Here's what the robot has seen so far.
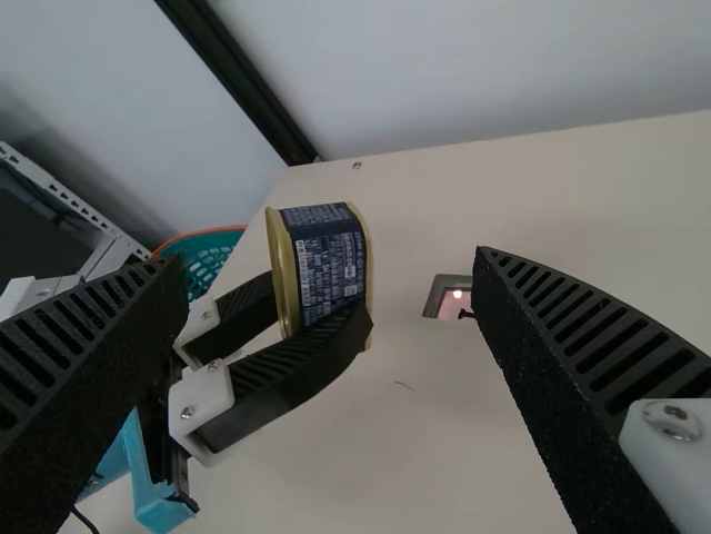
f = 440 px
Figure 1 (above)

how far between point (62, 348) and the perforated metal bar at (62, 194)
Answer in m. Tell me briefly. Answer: About 1.270 m apart.
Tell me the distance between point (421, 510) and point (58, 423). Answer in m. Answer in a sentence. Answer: My estimate is 0.317 m.
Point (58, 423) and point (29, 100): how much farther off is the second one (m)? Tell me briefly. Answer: About 0.939 m further away.
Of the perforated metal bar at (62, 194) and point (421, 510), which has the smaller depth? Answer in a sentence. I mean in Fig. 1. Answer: The nearer one is point (421, 510).
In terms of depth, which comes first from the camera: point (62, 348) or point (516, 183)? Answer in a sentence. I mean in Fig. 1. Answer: It's point (62, 348).
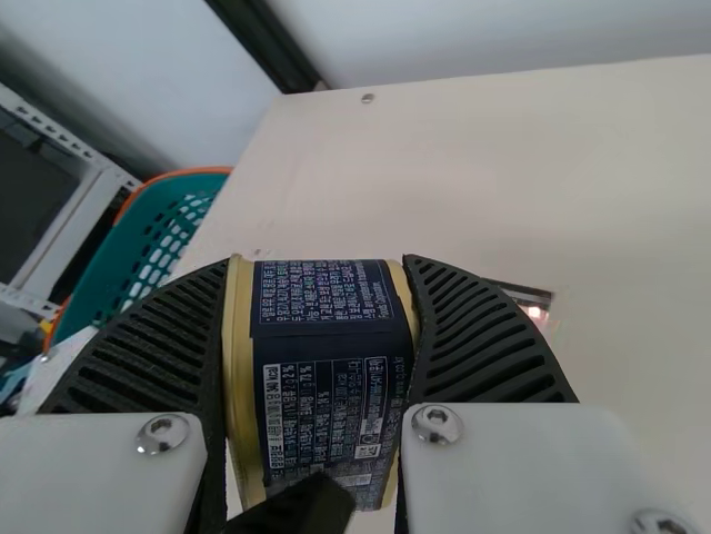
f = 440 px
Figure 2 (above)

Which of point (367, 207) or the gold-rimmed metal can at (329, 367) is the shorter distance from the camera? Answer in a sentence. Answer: The gold-rimmed metal can at (329, 367) is closer.
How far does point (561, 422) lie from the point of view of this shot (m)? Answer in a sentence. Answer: It's 0.062 m away.
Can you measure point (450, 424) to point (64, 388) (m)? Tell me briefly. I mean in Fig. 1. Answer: Estimated: 0.326 m.
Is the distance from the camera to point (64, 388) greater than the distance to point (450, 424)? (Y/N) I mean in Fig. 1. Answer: N
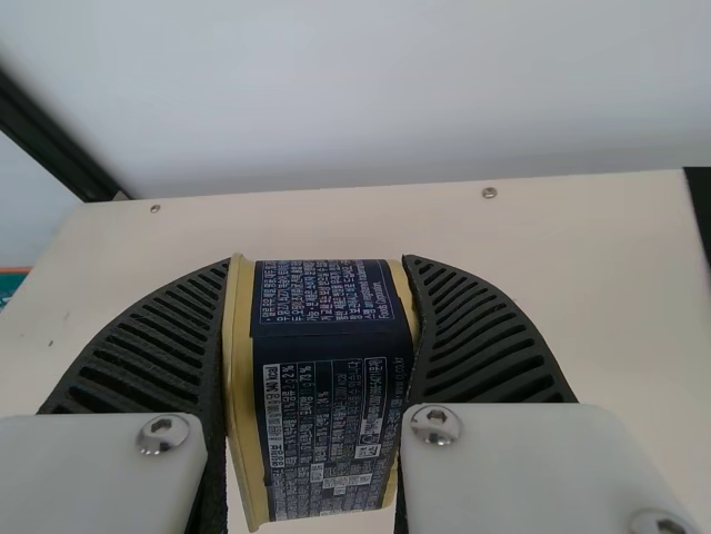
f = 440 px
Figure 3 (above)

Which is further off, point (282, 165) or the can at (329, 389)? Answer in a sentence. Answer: The more distant is point (282, 165).
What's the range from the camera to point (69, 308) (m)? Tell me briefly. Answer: 0.533 m.
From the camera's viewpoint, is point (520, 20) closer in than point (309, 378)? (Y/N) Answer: N
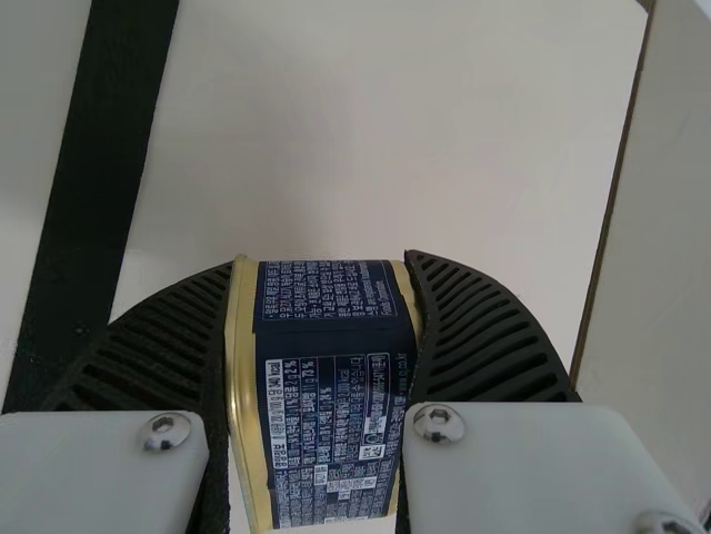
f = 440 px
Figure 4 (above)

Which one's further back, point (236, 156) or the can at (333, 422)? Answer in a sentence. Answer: I think point (236, 156).
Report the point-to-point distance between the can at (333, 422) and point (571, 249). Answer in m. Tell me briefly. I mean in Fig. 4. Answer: 0.234 m or so.
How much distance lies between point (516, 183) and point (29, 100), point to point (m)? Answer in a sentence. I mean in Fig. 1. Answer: The distance is about 1.123 m.
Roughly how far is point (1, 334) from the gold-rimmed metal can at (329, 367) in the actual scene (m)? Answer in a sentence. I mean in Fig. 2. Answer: I get 1.554 m.
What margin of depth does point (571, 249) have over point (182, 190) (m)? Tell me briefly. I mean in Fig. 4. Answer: By about 0.127 m.
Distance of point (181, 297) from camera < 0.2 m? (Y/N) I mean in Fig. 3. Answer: Y
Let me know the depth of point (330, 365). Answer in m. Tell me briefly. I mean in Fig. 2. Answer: 0.094 m.
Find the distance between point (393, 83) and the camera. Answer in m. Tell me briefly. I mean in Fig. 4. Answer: Maybe 0.189 m.
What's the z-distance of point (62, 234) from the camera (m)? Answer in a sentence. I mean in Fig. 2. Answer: Point (62, 234) sits about 1.057 m away.
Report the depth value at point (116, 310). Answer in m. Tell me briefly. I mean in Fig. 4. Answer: Roughly 0.145 m.
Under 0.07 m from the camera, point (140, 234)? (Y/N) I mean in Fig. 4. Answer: N
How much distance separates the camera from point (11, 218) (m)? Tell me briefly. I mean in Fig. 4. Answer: Estimated at 0.128 m.
